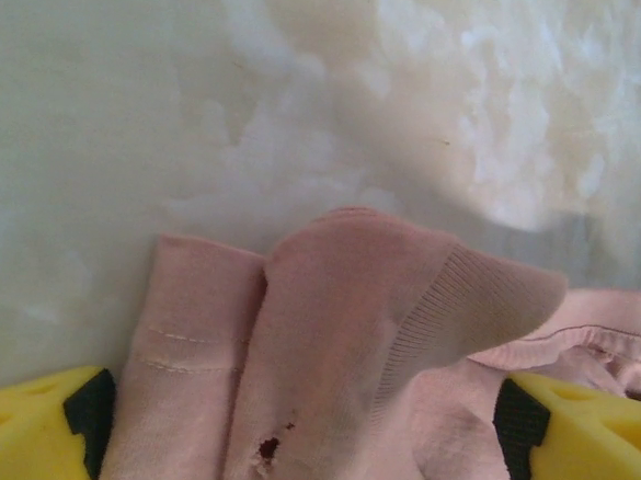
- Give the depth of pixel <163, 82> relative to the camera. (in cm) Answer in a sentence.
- The camera is separated from pixel <163, 82> by 9.5cm.
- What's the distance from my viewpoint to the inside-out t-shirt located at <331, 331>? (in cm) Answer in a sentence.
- The camera's distance to the inside-out t-shirt located at <331, 331> comes out to 8.8cm.
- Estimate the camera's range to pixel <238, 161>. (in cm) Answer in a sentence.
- The range from the camera to pixel <238, 161> is 10.7cm.
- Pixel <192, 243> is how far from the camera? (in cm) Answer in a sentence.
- The camera's distance to pixel <192, 243> comes out to 9.9cm.
